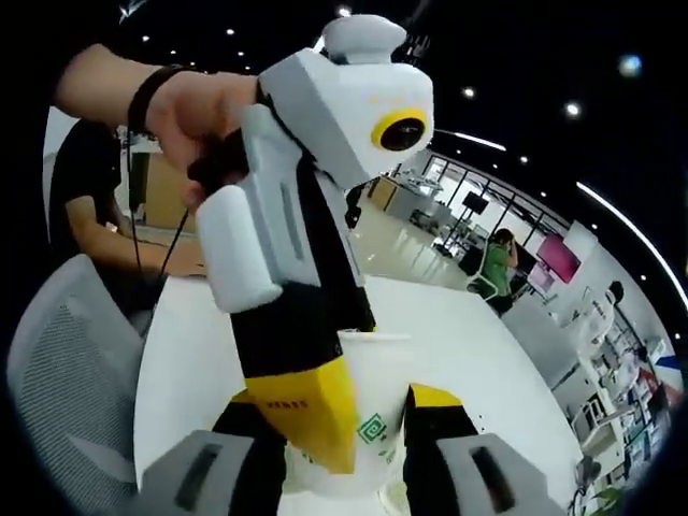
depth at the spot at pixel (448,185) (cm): 515.5
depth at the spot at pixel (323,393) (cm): 6.3
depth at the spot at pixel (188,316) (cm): 29.8
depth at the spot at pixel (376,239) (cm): 320.8
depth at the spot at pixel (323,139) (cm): 8.2
